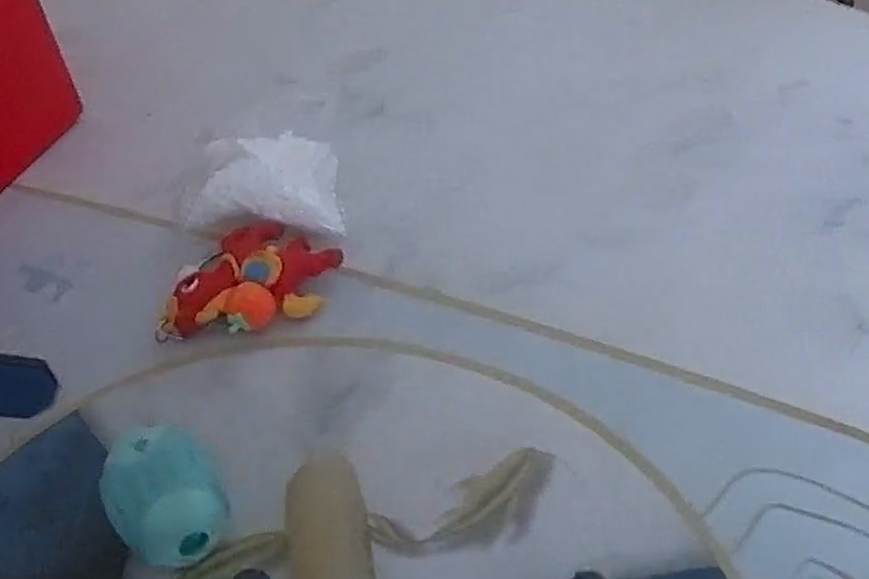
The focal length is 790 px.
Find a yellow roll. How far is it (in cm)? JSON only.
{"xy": [333, 573], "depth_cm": 16.5}
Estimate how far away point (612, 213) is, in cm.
25.5
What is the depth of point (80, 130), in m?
0.339
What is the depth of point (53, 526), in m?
0.204
